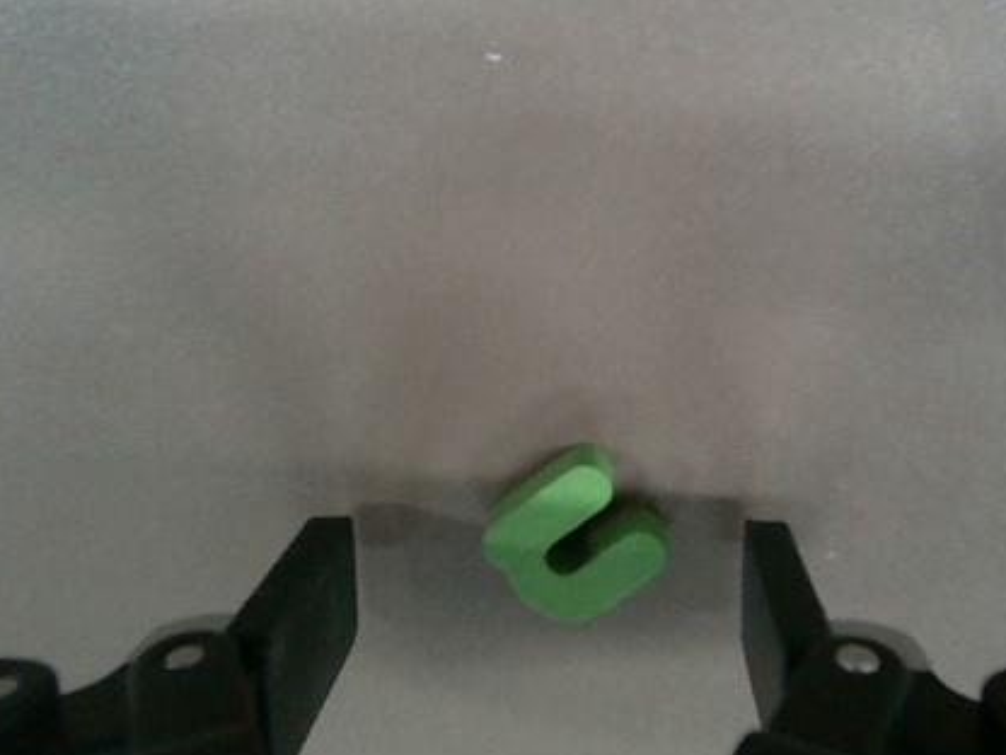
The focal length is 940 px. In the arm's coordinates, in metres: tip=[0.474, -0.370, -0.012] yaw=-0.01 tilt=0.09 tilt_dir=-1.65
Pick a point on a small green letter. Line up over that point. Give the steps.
Small green letter: at (576, 531)
Going straight down, the gripper lands at: (546, 594)
Gap right in the picture ≈ 0.006 m
Gap up in the picture ≈ 0.014 m
Picture right, in the arm's axes = (cos(yaw), sin(yaw)) = (cos(-0.01), sin(-0.01)) = (1.000, -0.010)
Picture up, in the arm's axes = (-sin(yaw), cos(yaw)) = (0.010, 1.000)
Move = gap right * picture right + gap up * picture up = 0.006 * (1.000, -0.010) + 0.014 * (0.010, 1.000) = (0.006, 0.014) m
New position = tip + move = (0.474, -0.370) + (0.006, 0.014) = (0.480, -0.356) m
Distance to move = sqrt(0.006^2 + 0.014^2) = 0.015 m
Lined up before the move (within 0.02 m)? 0.015 < 0.02, so yes
